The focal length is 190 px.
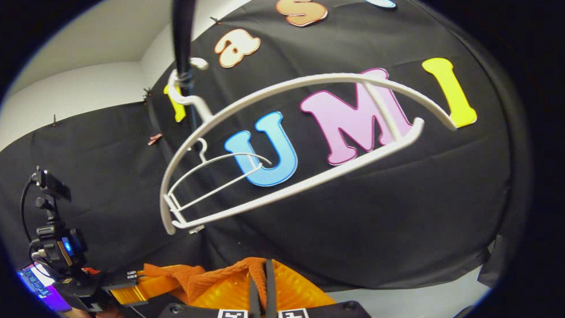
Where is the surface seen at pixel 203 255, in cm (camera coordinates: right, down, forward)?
(-49.7, 70.3, 94.9)

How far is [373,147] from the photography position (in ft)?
1.941

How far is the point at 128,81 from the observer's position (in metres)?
1.114

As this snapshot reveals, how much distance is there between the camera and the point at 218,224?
36.62 inches

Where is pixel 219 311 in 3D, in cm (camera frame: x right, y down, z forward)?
(-2.6, 7.9, 5.2)

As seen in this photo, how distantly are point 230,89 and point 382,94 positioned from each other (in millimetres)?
613

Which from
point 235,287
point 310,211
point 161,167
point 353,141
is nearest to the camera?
point 235,287

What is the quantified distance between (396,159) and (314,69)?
1.516 ft

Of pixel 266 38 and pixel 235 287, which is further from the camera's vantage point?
pixel 266 38

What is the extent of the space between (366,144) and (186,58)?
607 millimetres

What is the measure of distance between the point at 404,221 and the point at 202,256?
1166 mm

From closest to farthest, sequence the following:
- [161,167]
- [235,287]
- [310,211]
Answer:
1. [235,287]
2. [310,211]
3. [161,167]

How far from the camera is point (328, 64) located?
0.570 meters

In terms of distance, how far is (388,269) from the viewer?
703mm

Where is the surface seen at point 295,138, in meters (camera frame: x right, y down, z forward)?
(0.050, -0.089, 0.695)

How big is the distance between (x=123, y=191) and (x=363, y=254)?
1361 mm

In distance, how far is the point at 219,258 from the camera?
96.3 cm

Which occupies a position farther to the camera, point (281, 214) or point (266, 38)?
point (281, 214)

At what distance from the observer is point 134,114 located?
37.84 inches

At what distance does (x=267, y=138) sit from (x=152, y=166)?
812 mm

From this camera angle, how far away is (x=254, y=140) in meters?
0.759

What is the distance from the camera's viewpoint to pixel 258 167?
765 millimetres

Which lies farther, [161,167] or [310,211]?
[161,167]
